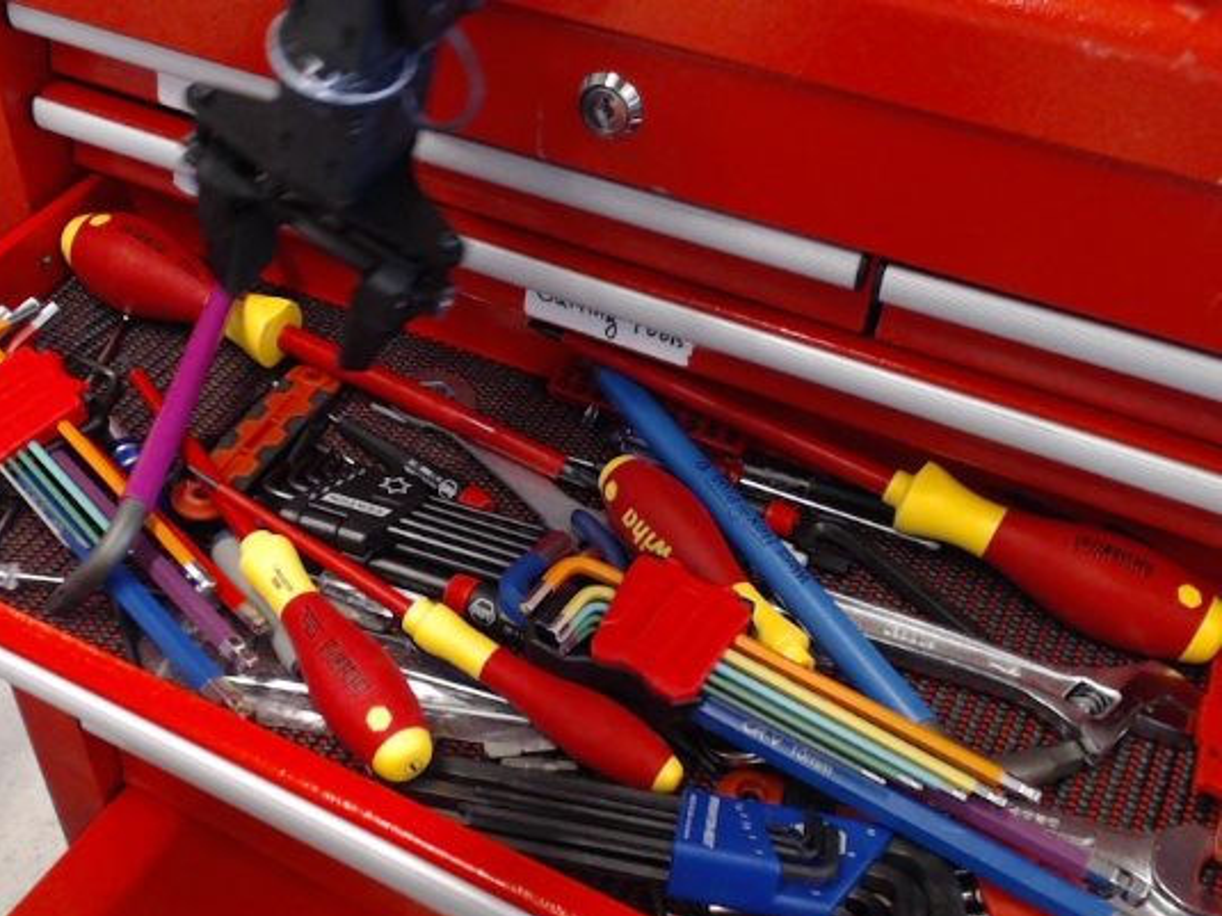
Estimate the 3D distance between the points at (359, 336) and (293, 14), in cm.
10.8
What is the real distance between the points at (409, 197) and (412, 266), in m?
0.021
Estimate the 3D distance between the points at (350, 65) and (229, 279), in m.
0.116
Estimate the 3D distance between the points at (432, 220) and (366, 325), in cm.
4.2
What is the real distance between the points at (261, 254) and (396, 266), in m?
0.074
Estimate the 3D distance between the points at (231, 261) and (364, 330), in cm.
5.5
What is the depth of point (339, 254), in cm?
44.1
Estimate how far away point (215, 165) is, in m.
0.436
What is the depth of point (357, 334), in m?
0.450
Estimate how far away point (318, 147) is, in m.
0.402
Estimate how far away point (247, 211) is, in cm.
45.1
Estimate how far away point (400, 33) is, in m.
0.365
